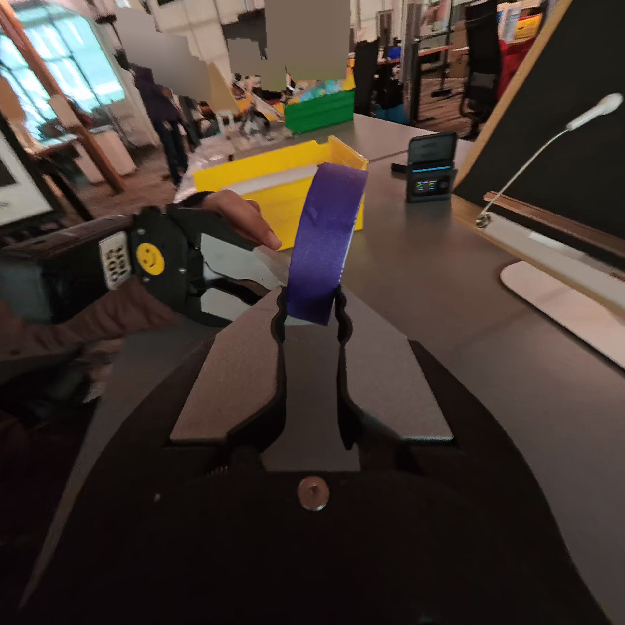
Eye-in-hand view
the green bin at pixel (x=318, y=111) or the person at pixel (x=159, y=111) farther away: person
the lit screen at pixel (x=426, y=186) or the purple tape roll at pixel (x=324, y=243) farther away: lit screen
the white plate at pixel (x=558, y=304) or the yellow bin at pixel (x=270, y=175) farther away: yellow bin
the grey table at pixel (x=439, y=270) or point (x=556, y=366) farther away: grey table at pixel (x=439, y=270)
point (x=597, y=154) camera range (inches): 6.8
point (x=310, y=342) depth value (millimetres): 282
